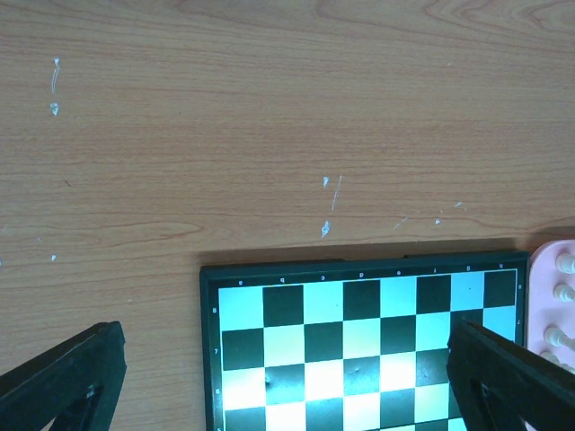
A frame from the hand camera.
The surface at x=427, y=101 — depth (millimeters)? That's 294 mm.
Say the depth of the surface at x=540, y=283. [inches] I'd say 12.7 in.
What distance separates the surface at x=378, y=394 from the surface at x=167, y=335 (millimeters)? It's about 177 mm.
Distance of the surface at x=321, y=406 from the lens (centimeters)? Its depth is about 27.9 cm.
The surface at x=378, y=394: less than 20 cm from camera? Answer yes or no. no
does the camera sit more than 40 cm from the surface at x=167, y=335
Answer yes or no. no
